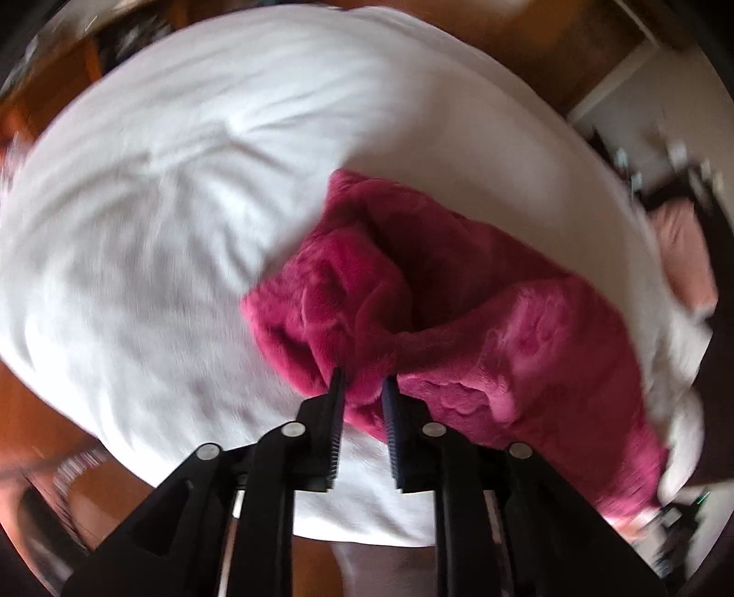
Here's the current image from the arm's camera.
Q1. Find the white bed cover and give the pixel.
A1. (174, 206)

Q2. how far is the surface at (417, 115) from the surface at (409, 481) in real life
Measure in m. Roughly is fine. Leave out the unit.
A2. 0.39

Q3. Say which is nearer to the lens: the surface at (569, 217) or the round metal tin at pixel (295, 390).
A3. not in view

